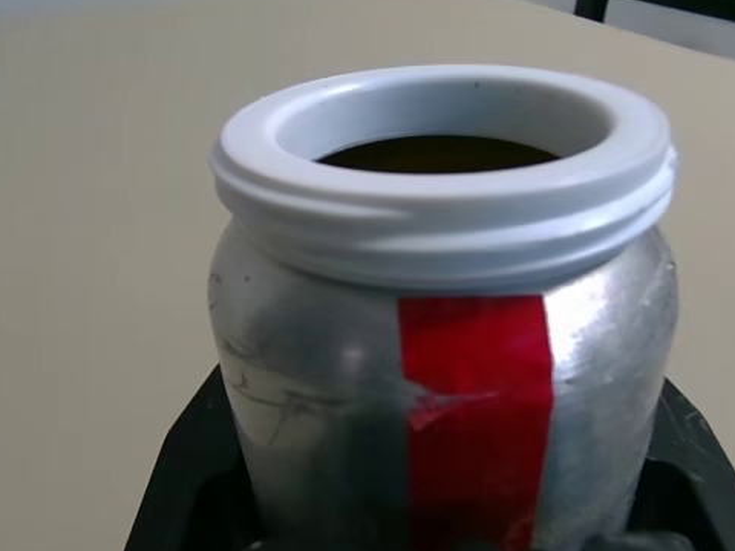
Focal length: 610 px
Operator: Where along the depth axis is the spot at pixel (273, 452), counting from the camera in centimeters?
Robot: ~7.2 centimeters.
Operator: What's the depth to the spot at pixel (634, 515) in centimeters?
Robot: ~8.3 centimeters.
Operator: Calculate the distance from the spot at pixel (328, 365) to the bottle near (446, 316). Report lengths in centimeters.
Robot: ~1.3 centimeters.
